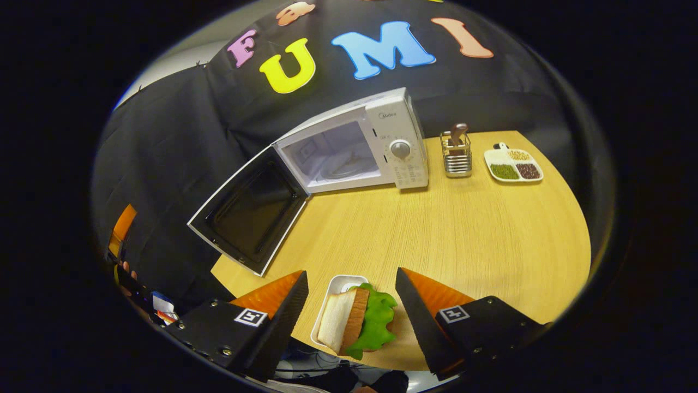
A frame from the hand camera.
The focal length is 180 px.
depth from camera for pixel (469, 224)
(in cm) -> 27.4
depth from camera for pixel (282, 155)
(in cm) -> 50.0
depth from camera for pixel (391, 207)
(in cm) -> 40.6
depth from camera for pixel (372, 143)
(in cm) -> 38.3
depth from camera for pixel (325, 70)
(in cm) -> 53.4
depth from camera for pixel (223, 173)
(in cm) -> 109.8
